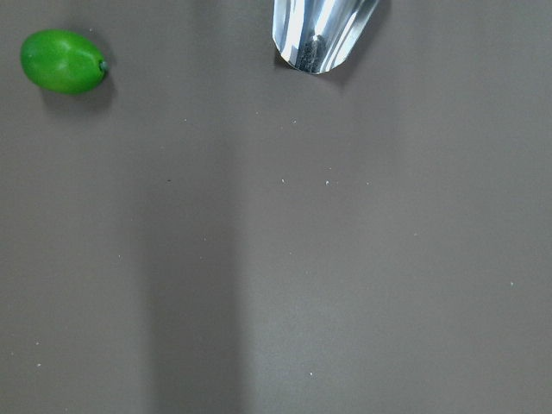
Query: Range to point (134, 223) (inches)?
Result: 15.0 inches
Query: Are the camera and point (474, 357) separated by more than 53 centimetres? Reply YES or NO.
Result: NO
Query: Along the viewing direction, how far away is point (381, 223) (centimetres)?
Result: 37.2 centimetres
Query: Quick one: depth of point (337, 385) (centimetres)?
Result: 37.9 centimetres
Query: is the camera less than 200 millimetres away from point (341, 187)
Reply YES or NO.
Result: NO
